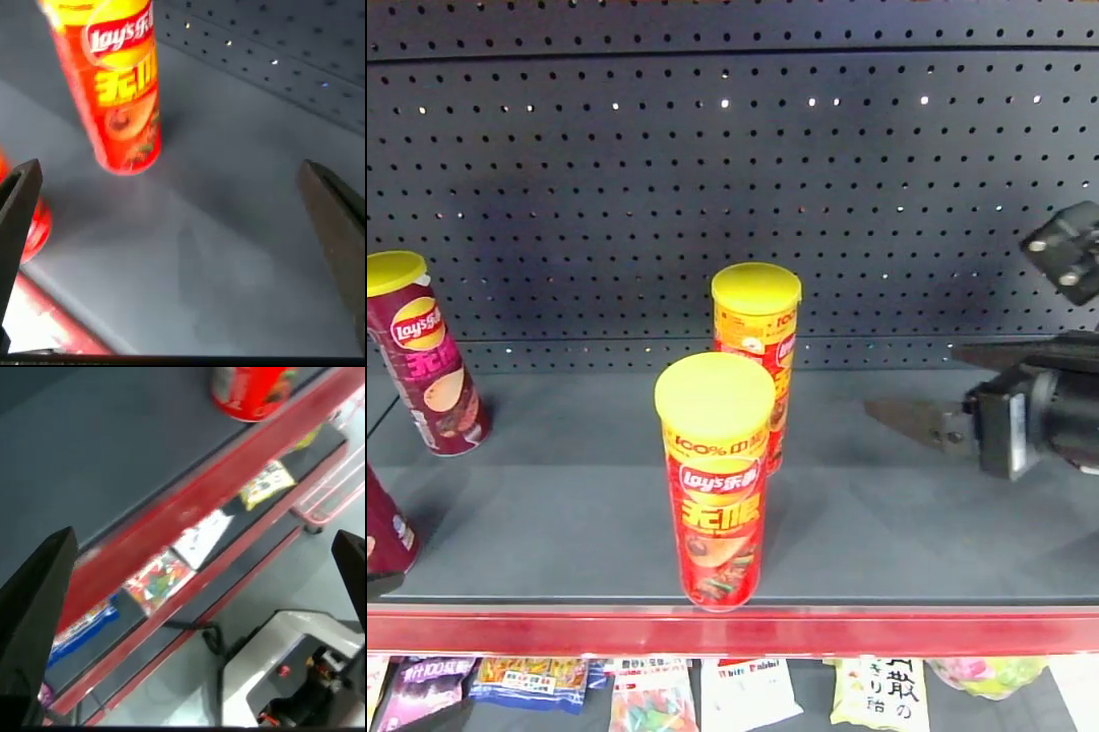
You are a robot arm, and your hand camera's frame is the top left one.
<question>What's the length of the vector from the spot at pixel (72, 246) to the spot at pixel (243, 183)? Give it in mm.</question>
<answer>It's about 171 mm.</answer>
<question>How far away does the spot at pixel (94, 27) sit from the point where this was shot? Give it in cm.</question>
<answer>Maybe 17.3 cm.</answer>
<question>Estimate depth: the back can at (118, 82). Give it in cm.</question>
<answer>I'd estimate 21.4 cm.</answer>
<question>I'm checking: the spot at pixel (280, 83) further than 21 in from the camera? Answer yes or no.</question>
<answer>No.</answer>
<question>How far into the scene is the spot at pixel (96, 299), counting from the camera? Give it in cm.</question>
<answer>Close to 27.1 cm.</answer>
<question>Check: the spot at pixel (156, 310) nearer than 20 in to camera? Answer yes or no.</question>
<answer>Yes.</answer>
